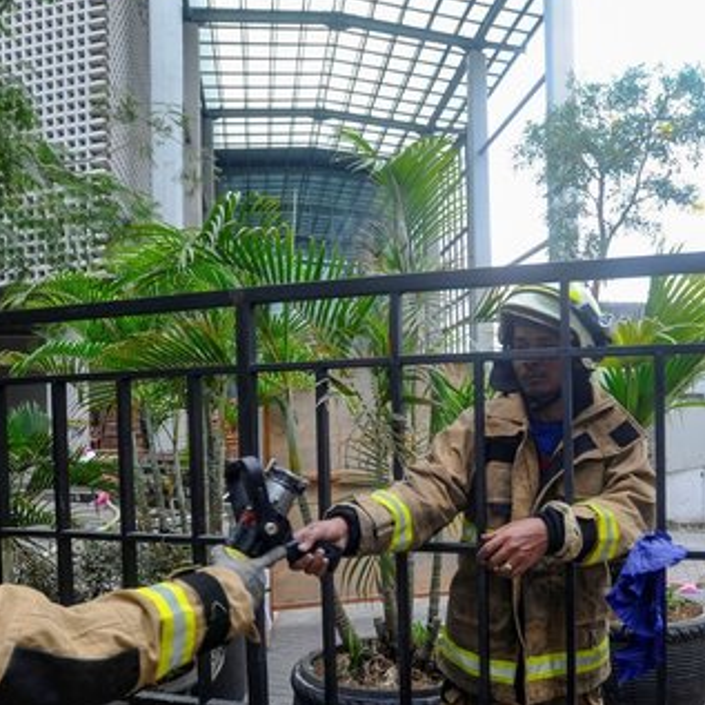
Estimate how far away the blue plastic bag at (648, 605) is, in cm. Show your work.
Edge pixels: (657, 532), (621, 683)
Physical size ≈ 36.5 cm
Apparent size = √((657 − 621)² + (683 − 532)²) = 155 px
Focal length ≈ 820 px
Depth = focal length × physical size ÷ apparent size = 820 × 36.5 ÷ 155 = 193.1 cm
